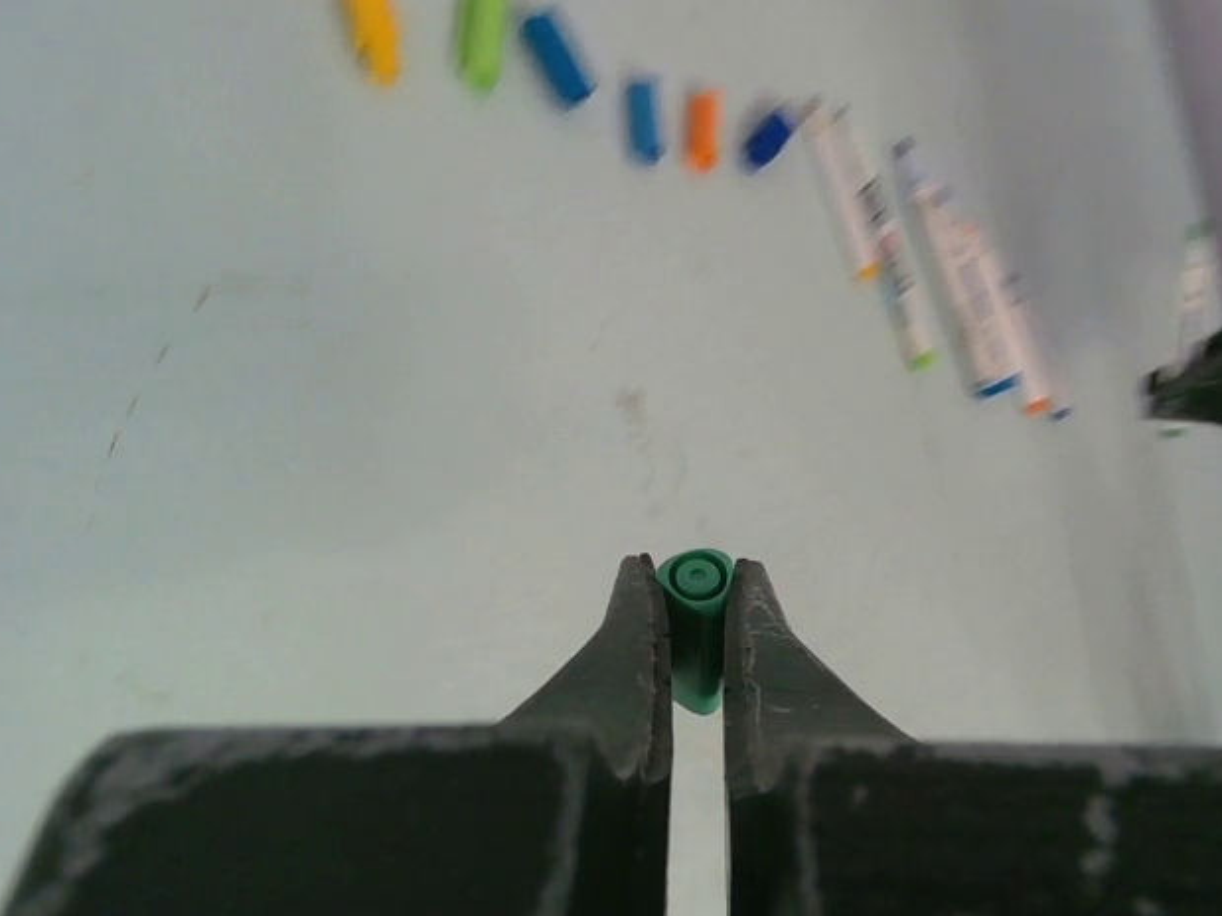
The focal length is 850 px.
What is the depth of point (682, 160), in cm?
34.1
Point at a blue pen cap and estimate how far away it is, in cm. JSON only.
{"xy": [644, 89], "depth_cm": 32.8}
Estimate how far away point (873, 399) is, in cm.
39.2
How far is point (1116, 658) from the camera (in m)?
0.493
